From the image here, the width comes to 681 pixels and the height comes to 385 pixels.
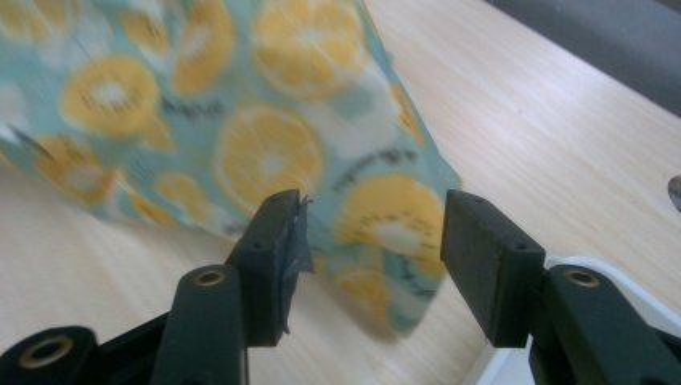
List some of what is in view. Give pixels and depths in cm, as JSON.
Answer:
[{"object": "cloth", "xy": [241, 121], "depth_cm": 17.4}]

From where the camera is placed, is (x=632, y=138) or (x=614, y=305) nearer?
(x=614, y=305)

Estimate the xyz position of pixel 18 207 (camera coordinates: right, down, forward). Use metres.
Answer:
(-0.182, 0.009, 0.197)

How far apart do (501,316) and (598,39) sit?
1862 millimetres

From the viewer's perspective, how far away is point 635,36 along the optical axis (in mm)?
1495

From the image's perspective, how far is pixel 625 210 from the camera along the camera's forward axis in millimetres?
245

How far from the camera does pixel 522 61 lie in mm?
318

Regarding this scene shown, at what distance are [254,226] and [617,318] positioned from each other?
7.0 cm

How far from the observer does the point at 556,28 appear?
1.461m

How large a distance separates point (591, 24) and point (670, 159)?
1642 millimetres

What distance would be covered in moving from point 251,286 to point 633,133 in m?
0.345

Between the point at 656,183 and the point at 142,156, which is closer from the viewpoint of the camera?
the point at 142,156

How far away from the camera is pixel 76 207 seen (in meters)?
0.200

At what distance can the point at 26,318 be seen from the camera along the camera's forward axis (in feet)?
0.557

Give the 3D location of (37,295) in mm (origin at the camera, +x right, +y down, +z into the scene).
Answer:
(-153, 52, 175)

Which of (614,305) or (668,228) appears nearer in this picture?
(614,305)

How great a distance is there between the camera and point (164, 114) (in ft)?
0.595

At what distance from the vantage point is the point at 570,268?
68mm
